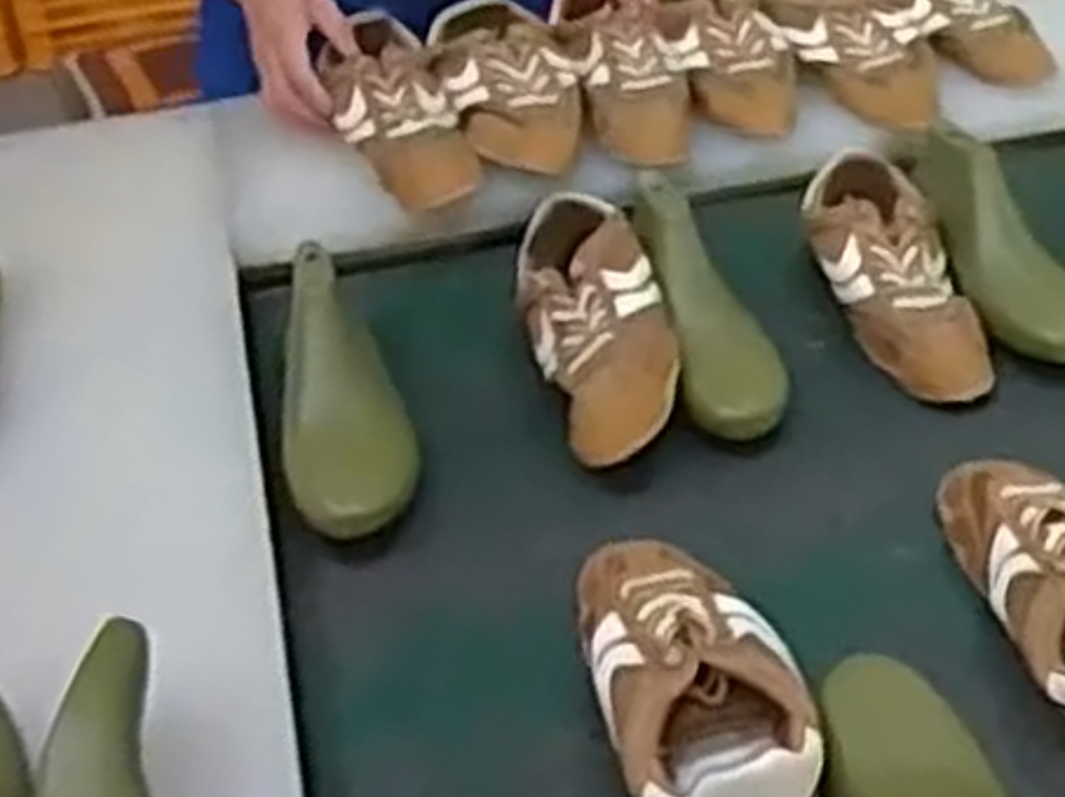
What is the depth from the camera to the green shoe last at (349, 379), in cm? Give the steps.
Edges: (325, 250), (325, 539)
Physical span across the line of sight ~ 19.0 cm
Span in the image = 539 - 250 = 289 px
Focal length ~ 1620 px
Depth = focal length * physical span / span in the image = 1620 * 19.0 / 289 = 106.5 cm
